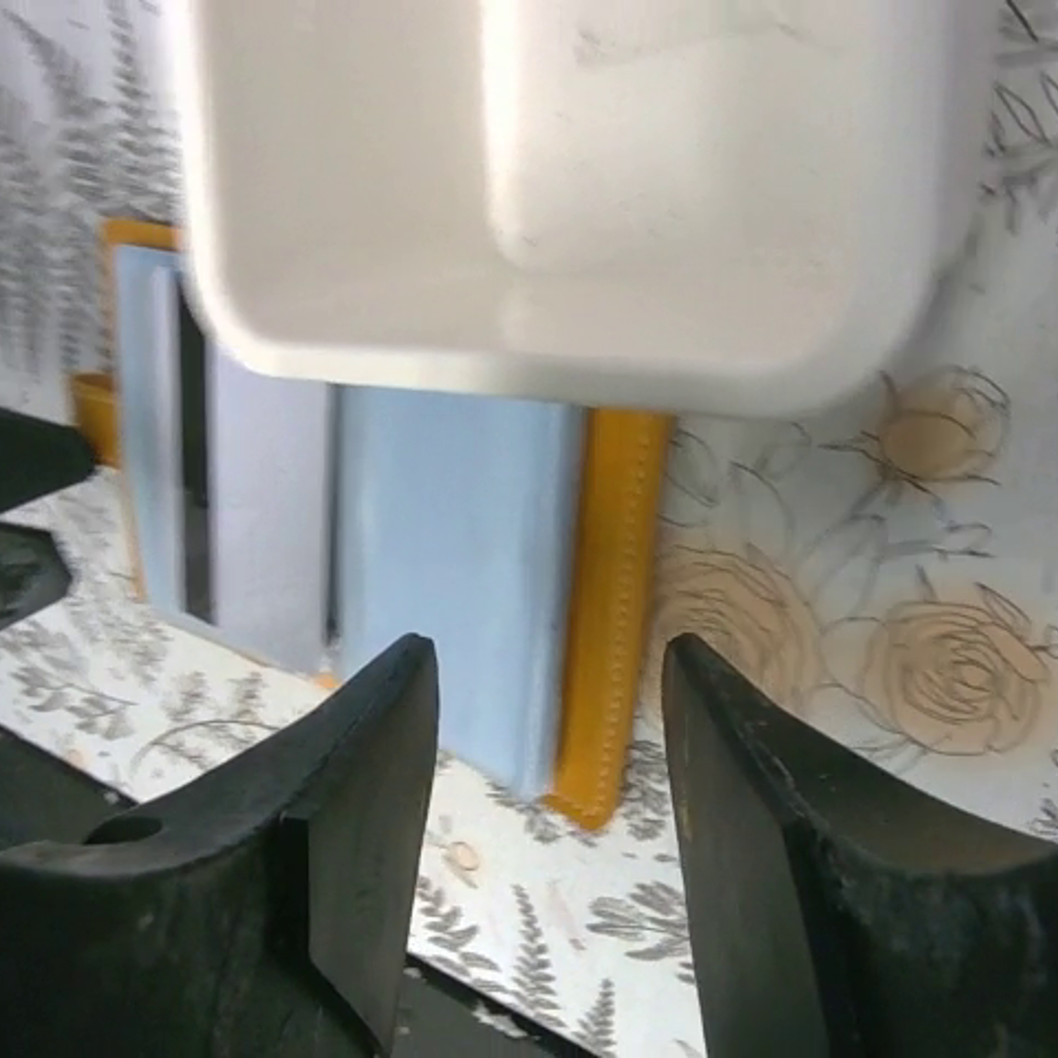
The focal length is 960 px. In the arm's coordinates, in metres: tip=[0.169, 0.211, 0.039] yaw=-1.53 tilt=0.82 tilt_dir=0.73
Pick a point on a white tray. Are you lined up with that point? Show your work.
White tray: pixel (554, 199)
Spot straight below the gripper: (635, 606)
Offset right in the picture ~ -0.018 m
Offset up in the picture ~ 0.070 m
Picture right, in the arm's axes = (cos(yaw), sin(yaw)) = (cos(-1.53), sin(-1.53)) = (0.041, -0.999)
Picture up, in the arm's axes = (-sin(yaw), cos(yaw)) = (0.999, 0.041)
Move = offset right * picture right + offset up * picture up = -0.018 * (0.041, -0.999) + 0.070 * (0.999, 0.041) = (0.069, 0.021) m
New position = tip + move = (0.169, 0.211) + (0.069, 0.021) = (0.238, 0.232) m
Length of the move = sqrt(0.069**2 + 0.021**2) = 0.072 m
Lined up (within 0.02 m)? 0.072 >= 0.02, so no
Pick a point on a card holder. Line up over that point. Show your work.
Card holder: pixel (457, 463)
Spot straight below the gripper: (635, 606)
Offset right in the picture ~ -0.038 m
Offset up in the picture ~ 0.023 m
Picture right, in the arm's axes = (cos(yaw), sin(yaw)) = (cos(-1.53), sin(-1.53)) = (0.041, -0.999)
Picture up, in the arm's axes = (-sin(yaw), cos(yaw)) = (0.999, 0.041)
Move = offset right * picture right + offset up * picture up = -0.038 * (0.041, -0.999) + 0.023 * (0.999, 0.041) = (0.021, 0.039) m
New position = tip + move = (0.169, 0.211) + (0.021, 0.039) = (0.190, 0.250) m
Length of the move = sqrt(0.021**2 + 0.039**2) = 0.044 m
Lined up already (within 0.02 m)? 0.044 >= 0.02, so no
